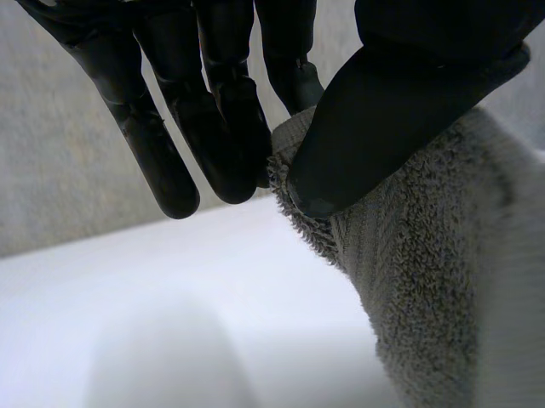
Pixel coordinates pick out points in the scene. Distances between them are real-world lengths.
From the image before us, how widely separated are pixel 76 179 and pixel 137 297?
272mm

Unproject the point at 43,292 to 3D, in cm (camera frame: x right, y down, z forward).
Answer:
(-30.6, 11.5, 44.0)

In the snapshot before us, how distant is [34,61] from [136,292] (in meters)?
0.383

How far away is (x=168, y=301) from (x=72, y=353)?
0.106 meters

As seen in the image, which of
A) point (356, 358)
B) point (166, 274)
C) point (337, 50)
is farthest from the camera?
point (337, 50)

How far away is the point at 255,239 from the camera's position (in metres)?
0.521

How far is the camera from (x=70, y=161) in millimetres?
548

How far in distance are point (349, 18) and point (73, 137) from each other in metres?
0.566

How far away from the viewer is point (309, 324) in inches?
12.82

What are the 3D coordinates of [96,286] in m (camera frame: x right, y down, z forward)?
(-0.235, 0.107, 0.441)

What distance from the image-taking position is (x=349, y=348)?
28.9cm

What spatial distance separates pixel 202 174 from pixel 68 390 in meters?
0.410

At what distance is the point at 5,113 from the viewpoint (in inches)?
19.66

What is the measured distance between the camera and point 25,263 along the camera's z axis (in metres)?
0.520

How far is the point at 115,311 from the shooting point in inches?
15.35

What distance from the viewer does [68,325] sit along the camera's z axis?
1.227ft

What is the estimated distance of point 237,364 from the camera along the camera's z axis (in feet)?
0.955

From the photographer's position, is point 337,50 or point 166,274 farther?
point 337,50

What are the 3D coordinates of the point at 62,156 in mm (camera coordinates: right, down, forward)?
(-345, -82, 542)

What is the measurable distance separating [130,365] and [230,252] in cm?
21.1

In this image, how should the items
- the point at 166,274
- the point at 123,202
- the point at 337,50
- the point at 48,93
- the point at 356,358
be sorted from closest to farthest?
the point at 356,358
the point at 166,274
the point at 48,93
the point at 123,202
the point at 337,50

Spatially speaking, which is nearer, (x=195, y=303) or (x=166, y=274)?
(x=195, y=303)
